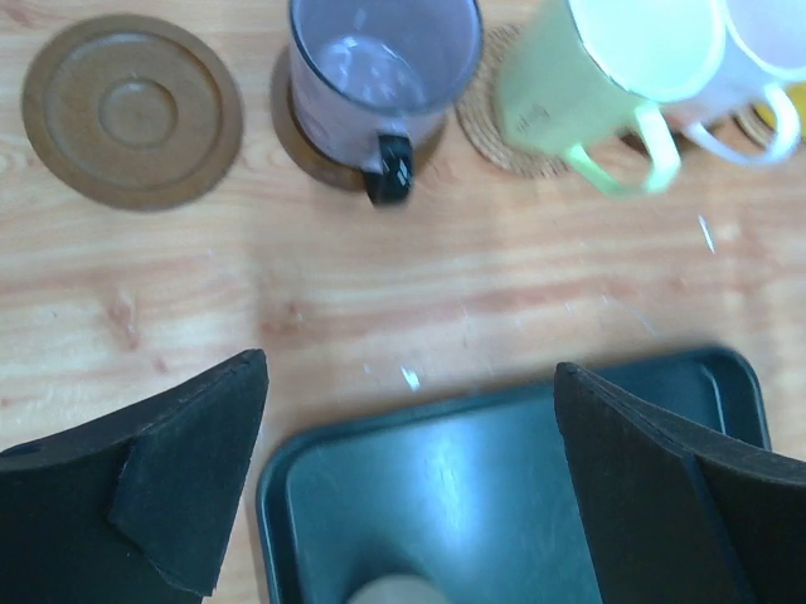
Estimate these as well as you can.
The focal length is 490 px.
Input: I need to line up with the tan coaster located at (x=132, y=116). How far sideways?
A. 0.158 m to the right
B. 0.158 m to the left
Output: B. 0.158 m to the left
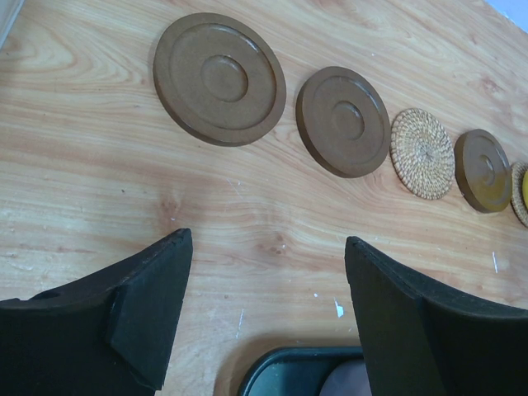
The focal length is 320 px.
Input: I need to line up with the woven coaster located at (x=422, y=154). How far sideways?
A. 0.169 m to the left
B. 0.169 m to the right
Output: B. 0.169 m to the right
